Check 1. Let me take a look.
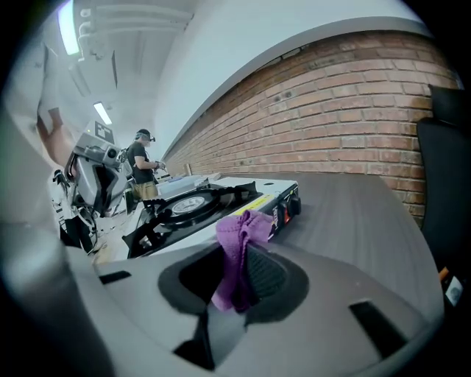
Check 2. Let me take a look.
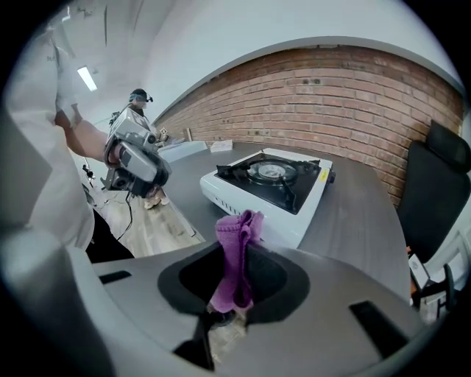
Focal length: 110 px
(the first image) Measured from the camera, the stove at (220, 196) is 21 cm away.
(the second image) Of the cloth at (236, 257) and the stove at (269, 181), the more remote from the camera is the stove.
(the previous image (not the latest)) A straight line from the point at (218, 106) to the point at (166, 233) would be 111 cm long.
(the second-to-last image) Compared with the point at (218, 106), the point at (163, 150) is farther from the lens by 181 cm.
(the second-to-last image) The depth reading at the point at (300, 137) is 52 cm.
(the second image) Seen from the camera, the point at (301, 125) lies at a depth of 63 cm.
